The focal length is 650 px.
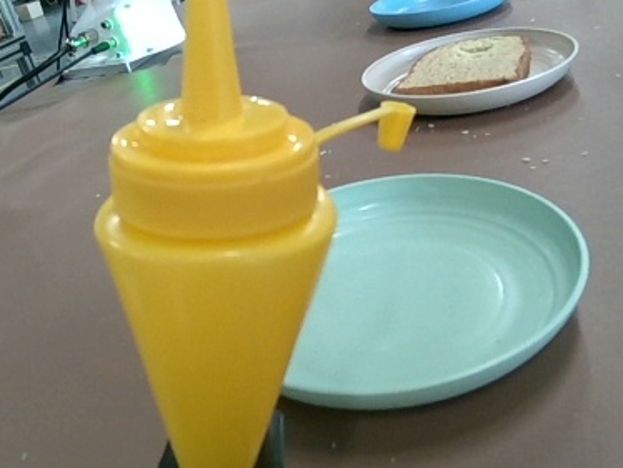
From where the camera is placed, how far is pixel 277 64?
861mm

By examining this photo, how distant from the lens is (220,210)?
3.85 inches

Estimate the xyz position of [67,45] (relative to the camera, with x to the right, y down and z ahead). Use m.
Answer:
(-0.425, -0.328, 1.088)

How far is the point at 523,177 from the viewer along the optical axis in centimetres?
45.0

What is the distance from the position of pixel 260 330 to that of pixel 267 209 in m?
0.020

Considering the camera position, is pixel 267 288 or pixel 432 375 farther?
pixel 432 375

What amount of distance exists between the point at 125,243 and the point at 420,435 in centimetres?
20.5

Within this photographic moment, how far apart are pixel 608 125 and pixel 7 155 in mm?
648

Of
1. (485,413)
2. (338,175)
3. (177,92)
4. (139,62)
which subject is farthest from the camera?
(139,62)

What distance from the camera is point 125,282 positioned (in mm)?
104

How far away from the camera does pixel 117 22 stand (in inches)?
41.31

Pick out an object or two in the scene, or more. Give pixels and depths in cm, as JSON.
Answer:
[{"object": "beige plate", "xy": [470, 107], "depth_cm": 55.3}, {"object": "yellow squeeze bottle", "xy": [214, 247], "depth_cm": 9.8}, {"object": "mint green plate", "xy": [438, 288], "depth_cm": 35.0}]

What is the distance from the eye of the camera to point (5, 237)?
0.541 metres

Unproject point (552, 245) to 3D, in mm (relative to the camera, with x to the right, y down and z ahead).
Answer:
(126, 6, 345)

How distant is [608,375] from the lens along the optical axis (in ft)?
0.919

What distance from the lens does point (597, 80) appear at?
57.4cm

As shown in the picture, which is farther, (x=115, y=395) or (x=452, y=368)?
(x=115, y=395)
